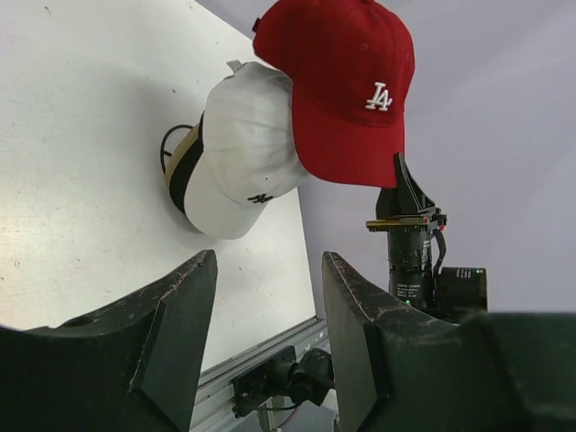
[request] Depth to the spot at pixel x=135, y=250, please.
[reply] 50.7 cm.
[request] How much extra depth does the spot at pixel x=489, y=269 have over the spot at pixel x=382, y=158?
[reply] 32.0 cm.
[request] I'm checking: the spot at pixel x=412, y=166 further than 130 cm from the camera? Write 1 for yes and 0 for no.
[reply] 0
[request] What's the z-distance of the spot at pixel x=340, y=137 from the camera?
[reply] 41.1 cm.
[request] Report the point-to-point distance between the spot at pixel x=412, y=166 and the spot at pixel x=382, y=158.
[reply] 44.7 cm.
[request] Not the pixel distance, the real one: how far is the spot at pixel x=302, y=37 from the spot at pixel x=400, y=118?
[reply] 15.4 cm.
[request] I want to know how far the spot at pixel x=489, y=269 is from the spot at pixel x=340, y=137.
[reply] 54.1 cm.
